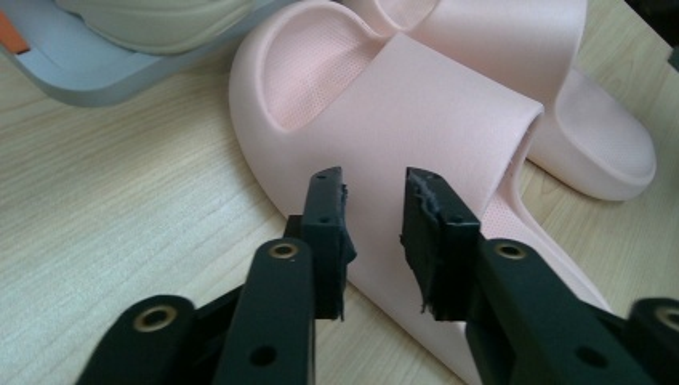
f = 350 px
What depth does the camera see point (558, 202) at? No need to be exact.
10 inches

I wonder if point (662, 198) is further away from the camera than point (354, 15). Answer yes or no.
yes

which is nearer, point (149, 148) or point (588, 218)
point (149, 148)

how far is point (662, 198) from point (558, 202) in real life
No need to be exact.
5 inches

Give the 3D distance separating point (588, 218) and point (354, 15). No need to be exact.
8 inches

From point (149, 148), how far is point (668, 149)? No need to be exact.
17 inches

